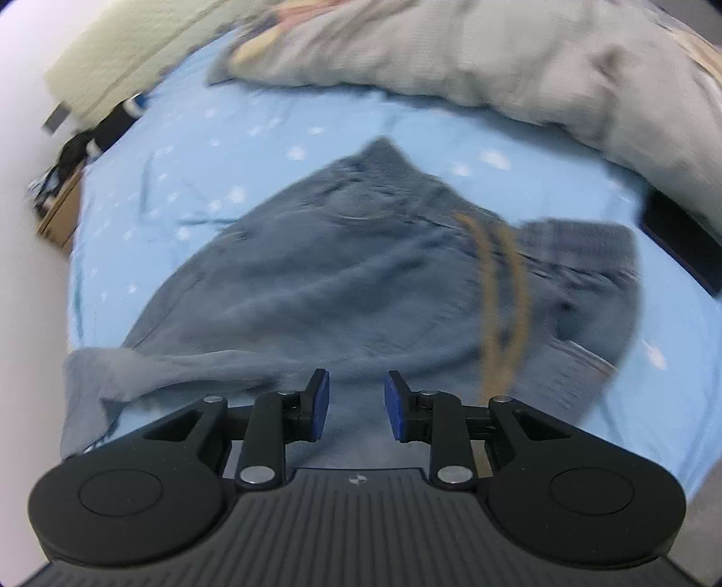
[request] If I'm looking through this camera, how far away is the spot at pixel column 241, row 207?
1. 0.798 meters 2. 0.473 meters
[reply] 2. 0.473 meters
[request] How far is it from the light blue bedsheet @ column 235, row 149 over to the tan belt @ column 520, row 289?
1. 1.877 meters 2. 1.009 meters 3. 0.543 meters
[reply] 3. 0.543 meters
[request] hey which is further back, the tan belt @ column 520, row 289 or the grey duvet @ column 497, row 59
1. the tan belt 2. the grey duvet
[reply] 2. the grey duvet
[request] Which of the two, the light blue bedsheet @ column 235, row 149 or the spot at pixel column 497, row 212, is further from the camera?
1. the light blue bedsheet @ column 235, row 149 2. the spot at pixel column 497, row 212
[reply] 1. the light blue bedsheet @ column 235, row 149
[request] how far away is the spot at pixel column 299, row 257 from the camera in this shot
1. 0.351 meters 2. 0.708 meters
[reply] 1. 0.351 meters
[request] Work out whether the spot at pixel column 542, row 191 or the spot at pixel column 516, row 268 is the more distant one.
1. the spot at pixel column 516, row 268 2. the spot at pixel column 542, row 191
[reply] 2. the spot at pixel column 542, row 191
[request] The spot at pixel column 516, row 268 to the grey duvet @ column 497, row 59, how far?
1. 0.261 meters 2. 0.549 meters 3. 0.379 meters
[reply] 1. 0.261 meters
